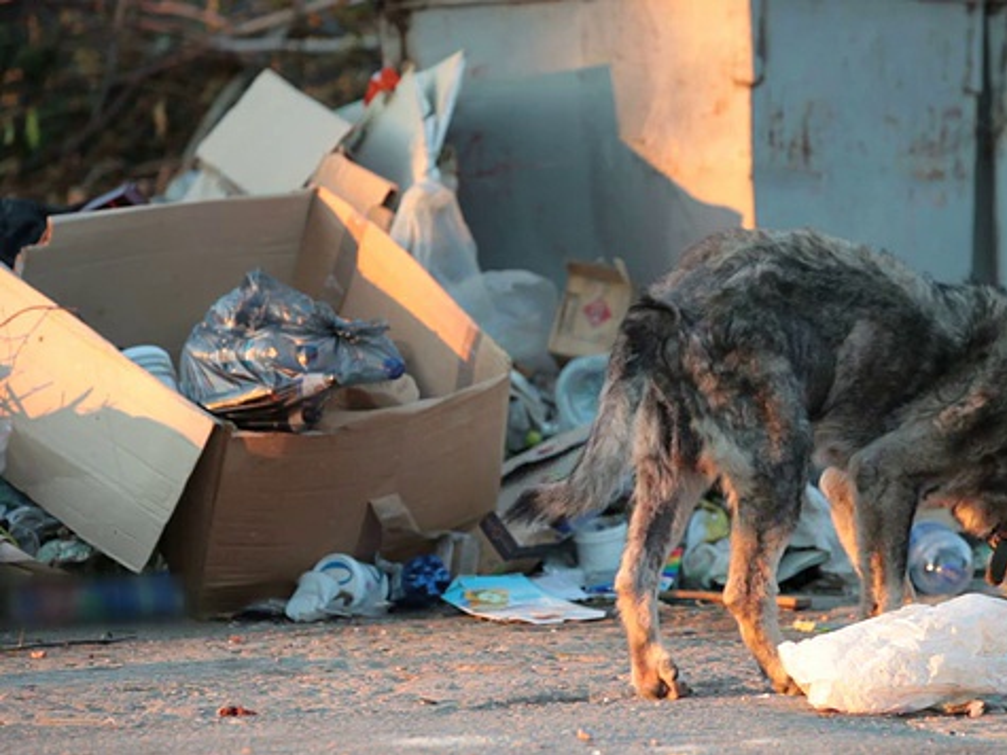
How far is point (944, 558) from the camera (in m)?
14.852
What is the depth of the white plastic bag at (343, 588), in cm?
1347.7
